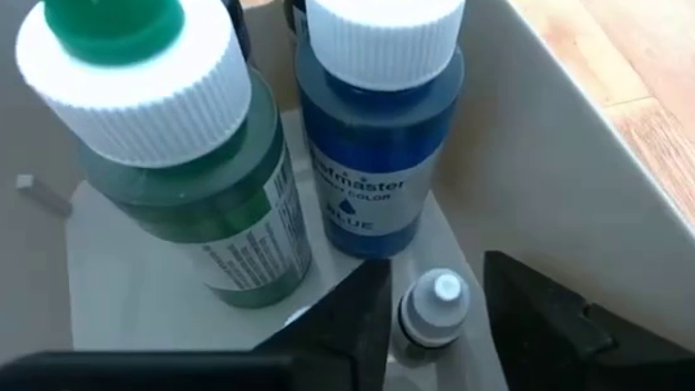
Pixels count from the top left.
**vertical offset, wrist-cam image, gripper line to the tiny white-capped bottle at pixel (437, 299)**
down: 0.004 meters

